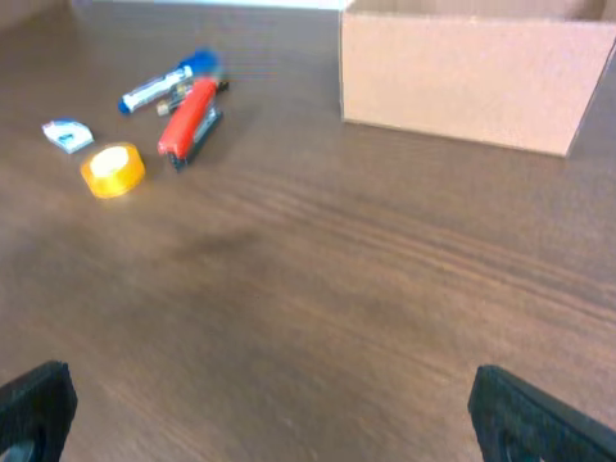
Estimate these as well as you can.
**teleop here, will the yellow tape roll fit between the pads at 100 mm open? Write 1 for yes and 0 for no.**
1

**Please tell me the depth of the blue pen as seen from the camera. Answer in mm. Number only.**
527

